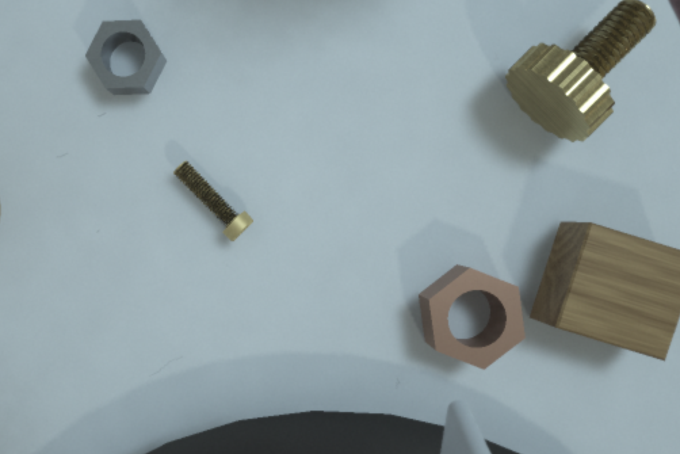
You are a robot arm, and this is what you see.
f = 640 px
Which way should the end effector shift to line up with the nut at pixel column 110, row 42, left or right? Left, no doubt.
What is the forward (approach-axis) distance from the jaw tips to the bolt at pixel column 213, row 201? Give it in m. 0.098m from the fingertips.
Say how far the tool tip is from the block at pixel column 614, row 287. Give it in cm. Estimated at 13.3cm.
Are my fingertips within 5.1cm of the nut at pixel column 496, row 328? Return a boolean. False
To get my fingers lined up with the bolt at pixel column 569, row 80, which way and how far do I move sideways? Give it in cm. I'd say 9.3cm right.
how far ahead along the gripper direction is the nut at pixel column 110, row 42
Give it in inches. About 4.7in along the axis.
